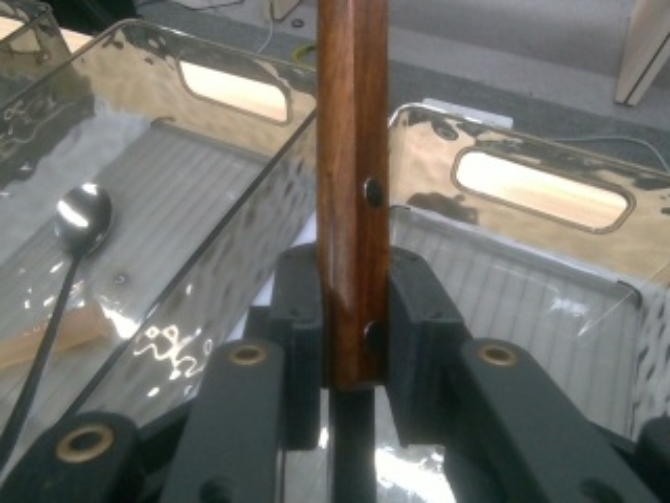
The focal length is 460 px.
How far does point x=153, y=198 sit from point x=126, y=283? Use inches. Around 2.6 in, point to point.
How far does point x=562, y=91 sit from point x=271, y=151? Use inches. Around 57.4 in, point to point.
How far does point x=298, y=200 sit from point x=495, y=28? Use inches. Around 68.4 in, point to point.
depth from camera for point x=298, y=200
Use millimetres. Close to 254 mm.
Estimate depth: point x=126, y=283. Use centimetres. I'd estimate 25.4 cm.
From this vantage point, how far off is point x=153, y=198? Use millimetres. Estimated at 292 mm.
